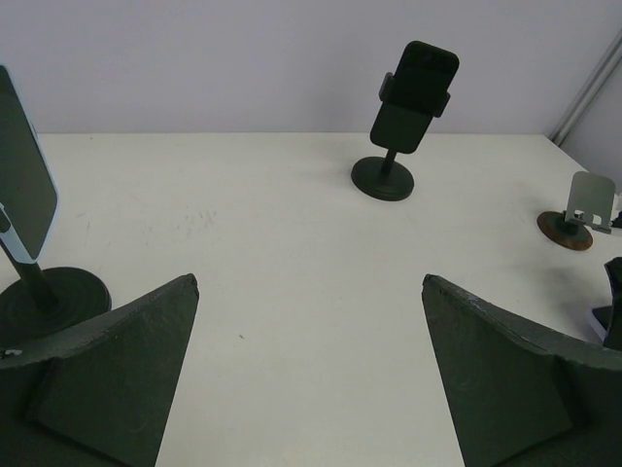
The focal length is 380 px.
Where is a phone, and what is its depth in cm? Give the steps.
Location: (426, 70)
Endpoints: (395, 150), (436, 47)
Span in pixels = √((436 - 395)² + (150 - 47)²) = 111 px
True span ≈ 15.1 cm
Distance = focal length × true span / span in pixels = 380 × 15.1 / 111 = 51.7 cm
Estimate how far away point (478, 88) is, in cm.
79.2
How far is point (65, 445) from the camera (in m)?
0.072
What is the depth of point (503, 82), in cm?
79.8
